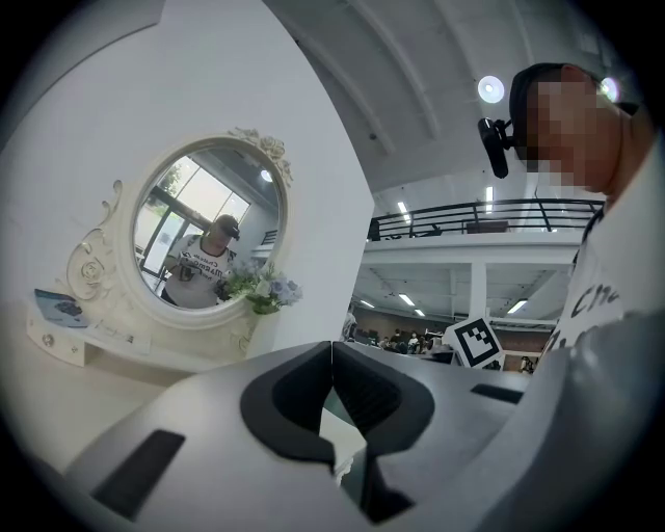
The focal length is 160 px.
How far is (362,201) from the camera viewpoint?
3.464ft

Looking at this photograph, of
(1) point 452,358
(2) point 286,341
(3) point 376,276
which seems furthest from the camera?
(3) point 376,276

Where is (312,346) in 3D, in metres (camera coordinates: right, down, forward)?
(-0.013, 0.053, 0.097)

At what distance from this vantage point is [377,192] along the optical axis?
4.618 metres

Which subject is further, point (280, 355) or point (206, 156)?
point (206, 156)

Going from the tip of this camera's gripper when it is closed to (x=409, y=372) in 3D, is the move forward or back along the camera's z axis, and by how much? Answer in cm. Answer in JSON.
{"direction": "back", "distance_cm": 4.6}

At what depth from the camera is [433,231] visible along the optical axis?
2.873 metres

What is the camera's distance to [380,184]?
171.28 inches

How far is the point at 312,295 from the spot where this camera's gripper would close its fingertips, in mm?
615

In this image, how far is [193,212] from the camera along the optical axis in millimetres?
363

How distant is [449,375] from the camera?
5.5 centimetres

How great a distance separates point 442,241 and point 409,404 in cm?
303.1

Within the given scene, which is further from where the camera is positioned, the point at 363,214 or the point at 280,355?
the point at 363,214

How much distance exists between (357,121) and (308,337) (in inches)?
201.89

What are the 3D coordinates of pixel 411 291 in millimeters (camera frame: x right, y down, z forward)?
(2325, 725, 4226)

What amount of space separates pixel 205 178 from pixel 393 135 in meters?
5.041

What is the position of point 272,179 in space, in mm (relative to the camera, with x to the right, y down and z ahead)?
(-222, -330, 529)

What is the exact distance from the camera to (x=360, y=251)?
104.7 cm

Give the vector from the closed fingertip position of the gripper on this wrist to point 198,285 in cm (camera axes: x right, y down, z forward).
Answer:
(-39.6, 0.2, 26.9)

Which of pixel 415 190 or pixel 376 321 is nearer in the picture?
pixel 415 190

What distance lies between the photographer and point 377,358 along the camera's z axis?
80 mm

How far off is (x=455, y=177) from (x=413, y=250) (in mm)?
3236

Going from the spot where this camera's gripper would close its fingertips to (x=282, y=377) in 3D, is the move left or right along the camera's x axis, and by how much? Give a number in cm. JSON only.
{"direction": "left", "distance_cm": 3.1}

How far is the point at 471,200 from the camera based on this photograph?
12.293 ft

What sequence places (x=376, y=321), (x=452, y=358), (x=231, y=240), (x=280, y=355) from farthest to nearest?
(x=376, y=321), (x=231, y=240), (x=452, y=358), (x=280, y=355)

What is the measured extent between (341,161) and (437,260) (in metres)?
2.355

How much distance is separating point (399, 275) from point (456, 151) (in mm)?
3821
